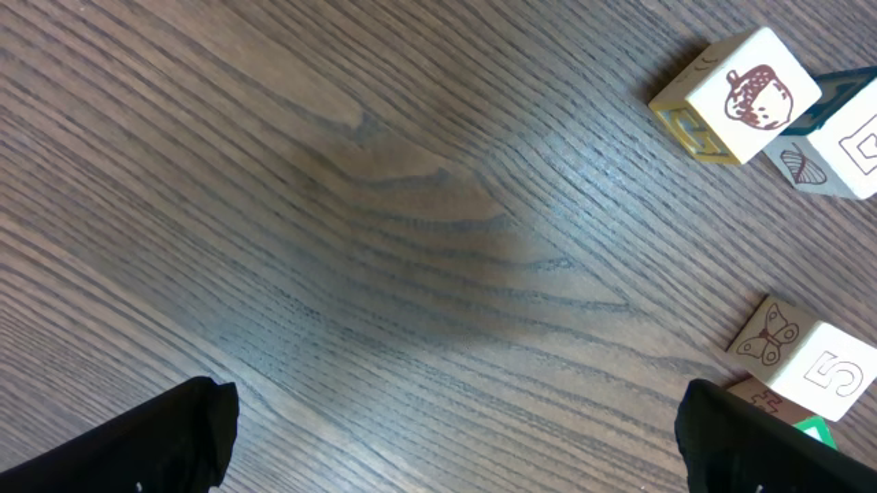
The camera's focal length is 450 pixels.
### Looking at the image, does the butterfly cube at x=811, y=362 sit to the right of the end effector? Yes or no?
Yes

### Project the fingertip-to-butterfly cube at x=811, y=362 vector onto the approach axis: how long is it in centimeters? Just the number.
5.4

